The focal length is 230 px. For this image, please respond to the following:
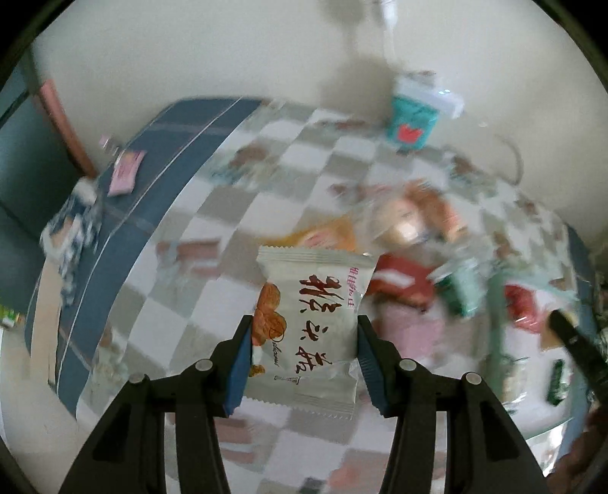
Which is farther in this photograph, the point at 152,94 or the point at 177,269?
the point at 152,94

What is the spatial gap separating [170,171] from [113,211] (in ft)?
0.383

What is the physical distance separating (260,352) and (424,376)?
72mm

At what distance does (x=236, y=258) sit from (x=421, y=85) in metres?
0.377

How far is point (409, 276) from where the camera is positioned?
0.214 metres

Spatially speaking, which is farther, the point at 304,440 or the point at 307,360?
the point at 304,440

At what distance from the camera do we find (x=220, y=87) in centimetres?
41.9

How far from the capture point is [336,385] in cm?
9.7

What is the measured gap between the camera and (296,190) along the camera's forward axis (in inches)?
11.47

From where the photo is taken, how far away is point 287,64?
0.341 metres

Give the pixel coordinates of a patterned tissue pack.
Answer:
(72, 228)

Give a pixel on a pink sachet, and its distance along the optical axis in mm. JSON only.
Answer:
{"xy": [127, 177], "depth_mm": 290}

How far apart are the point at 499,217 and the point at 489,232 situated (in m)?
0.061

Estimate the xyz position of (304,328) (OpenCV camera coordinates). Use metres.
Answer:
(0.000, 0.031, 0.105)

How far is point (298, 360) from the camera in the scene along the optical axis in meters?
0.101

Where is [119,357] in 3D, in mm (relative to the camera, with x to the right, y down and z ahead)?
(-206, 108, 185)

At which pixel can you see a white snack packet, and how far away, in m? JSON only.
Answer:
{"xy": [308, 323], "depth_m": 0.105}

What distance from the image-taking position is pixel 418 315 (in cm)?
19.7

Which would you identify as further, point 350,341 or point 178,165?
point 178,165

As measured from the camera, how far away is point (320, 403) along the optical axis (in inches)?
3.76
